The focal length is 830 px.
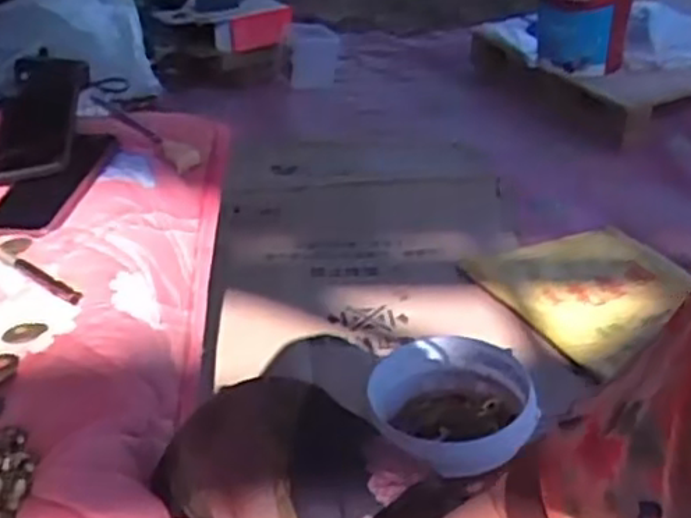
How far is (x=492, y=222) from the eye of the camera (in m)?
1.915

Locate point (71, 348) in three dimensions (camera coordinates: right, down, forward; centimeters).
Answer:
(-19.4, 6.4, 60.2)

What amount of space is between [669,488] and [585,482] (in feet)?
0.124

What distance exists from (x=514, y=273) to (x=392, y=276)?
0.250 metres

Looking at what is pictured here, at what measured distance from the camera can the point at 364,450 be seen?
0.486 meters

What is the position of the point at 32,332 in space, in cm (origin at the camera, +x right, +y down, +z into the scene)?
(-23.2, 5.4, 62.9)

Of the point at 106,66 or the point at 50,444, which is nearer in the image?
the point at 50,444

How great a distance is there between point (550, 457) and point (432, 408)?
85.3 cm

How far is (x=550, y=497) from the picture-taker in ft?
1.037

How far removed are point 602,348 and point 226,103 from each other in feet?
5.356

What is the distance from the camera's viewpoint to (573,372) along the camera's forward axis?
4.726 ft

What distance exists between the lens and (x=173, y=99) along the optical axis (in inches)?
110.14

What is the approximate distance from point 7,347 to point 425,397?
669mm

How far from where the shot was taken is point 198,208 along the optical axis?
2.963 feet

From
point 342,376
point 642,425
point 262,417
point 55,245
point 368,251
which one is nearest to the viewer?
point 642,425

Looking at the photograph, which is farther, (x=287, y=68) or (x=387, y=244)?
(x=287, y=68)

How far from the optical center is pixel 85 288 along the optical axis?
2.143 ft

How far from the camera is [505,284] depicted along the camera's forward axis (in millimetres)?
1647

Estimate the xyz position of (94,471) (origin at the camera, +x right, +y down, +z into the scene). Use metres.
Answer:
(-0.141, 0.119, 0.479)

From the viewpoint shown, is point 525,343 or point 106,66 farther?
point 106,66

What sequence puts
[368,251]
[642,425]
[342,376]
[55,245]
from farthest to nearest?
[368,251] > [342,376] > [55,245] > [642,425]

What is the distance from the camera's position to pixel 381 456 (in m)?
0.485

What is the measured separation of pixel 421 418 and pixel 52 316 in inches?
25.66
